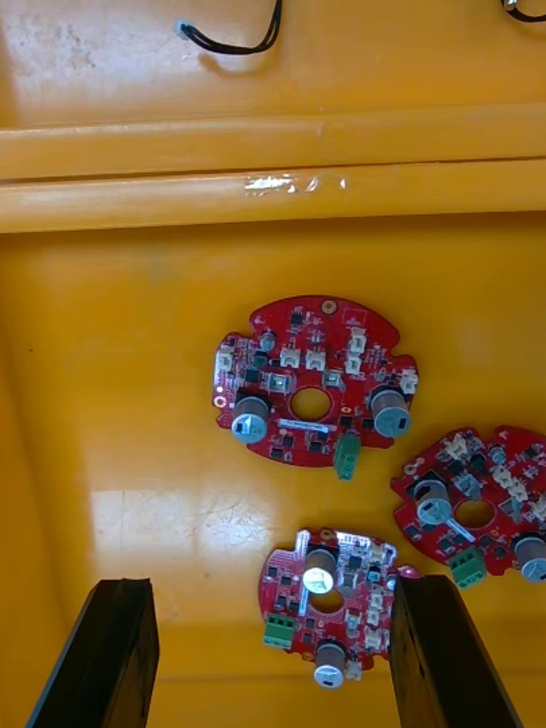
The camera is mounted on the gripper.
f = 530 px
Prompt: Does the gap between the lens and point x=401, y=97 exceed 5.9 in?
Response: yes

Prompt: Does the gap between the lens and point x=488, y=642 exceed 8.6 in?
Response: yes

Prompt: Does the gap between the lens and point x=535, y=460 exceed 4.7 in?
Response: yes

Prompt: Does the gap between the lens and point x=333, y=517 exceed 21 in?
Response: no

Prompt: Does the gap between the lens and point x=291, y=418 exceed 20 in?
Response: no

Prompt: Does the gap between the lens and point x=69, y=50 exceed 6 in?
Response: yes

